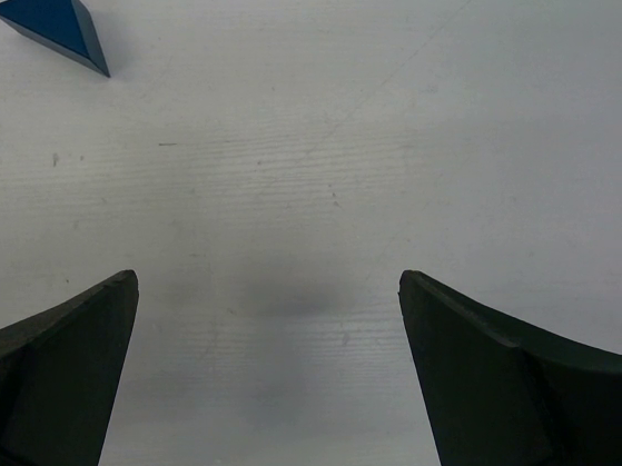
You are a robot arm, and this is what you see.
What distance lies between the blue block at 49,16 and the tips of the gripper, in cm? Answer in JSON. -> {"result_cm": 17.2}
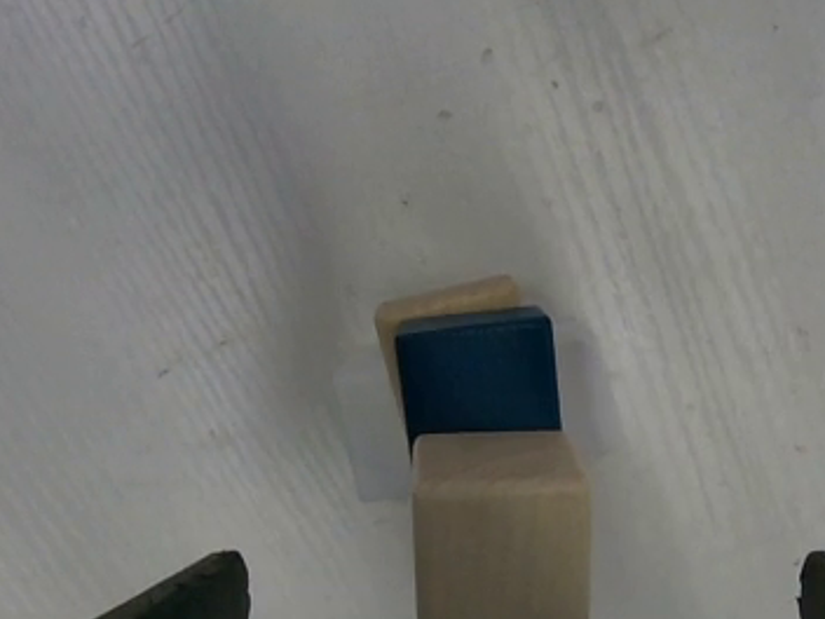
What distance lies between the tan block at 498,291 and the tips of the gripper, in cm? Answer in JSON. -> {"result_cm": 6.6}
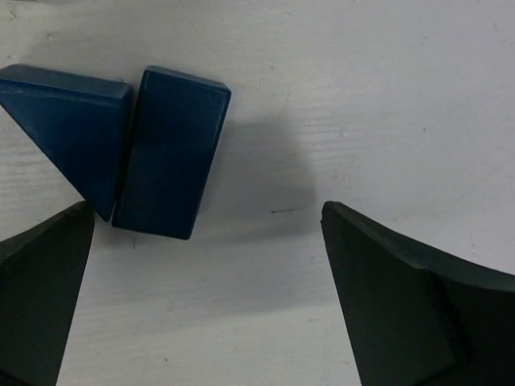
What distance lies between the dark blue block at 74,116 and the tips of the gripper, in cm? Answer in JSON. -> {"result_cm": 6.2}
